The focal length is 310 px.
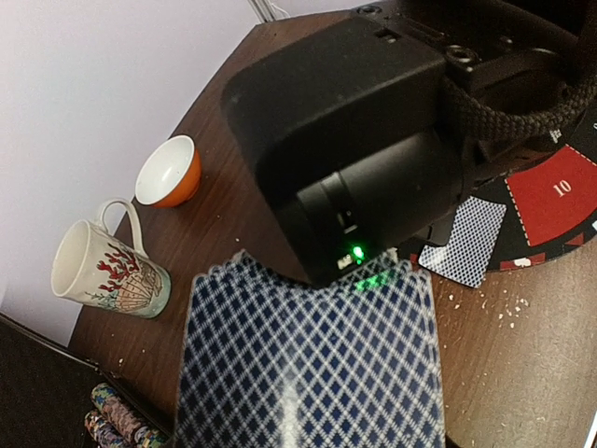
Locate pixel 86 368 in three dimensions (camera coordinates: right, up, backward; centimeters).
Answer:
(-30.5, -18.6, -33.1)

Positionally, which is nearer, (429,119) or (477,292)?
(429,119)

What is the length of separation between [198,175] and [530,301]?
16.66 inches

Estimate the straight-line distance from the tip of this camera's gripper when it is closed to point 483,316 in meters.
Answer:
0.205

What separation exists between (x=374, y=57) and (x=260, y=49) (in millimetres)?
623

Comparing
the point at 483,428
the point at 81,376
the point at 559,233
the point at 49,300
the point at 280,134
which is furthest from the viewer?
the point at 49,300

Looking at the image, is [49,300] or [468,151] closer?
[468,151]

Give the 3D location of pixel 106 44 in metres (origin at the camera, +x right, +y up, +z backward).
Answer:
(-0.347, 0.325, -0.397)

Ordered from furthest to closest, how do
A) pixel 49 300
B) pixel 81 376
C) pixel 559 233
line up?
pixel 49 300 → pixel 81 376 → pixel 559 233

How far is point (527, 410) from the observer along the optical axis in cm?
18.4

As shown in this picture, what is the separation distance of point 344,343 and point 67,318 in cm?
59.9

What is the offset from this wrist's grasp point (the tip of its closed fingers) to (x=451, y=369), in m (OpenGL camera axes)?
(0.119, -0.061, -0.133)

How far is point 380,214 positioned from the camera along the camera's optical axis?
3.05 inches

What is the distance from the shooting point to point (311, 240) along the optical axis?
75 mm

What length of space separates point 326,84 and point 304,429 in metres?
0.070

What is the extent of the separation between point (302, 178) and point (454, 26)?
0.202 ft

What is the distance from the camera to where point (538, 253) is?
230 millimetres

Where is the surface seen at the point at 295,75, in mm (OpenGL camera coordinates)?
(-3, 37, -68)

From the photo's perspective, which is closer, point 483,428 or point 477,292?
point 483,428

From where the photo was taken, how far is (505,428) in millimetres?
185

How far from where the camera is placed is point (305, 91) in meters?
0.063

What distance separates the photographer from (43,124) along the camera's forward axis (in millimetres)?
352

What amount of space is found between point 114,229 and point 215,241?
0.263 metres

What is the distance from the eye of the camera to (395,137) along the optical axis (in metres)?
0.071

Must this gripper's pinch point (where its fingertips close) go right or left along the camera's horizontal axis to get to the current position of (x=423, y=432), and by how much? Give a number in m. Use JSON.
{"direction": "right", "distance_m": 0.020}

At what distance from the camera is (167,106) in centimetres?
54.2

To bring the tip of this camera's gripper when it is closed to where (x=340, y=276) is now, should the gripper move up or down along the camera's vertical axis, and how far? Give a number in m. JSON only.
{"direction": "up", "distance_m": 0.041}
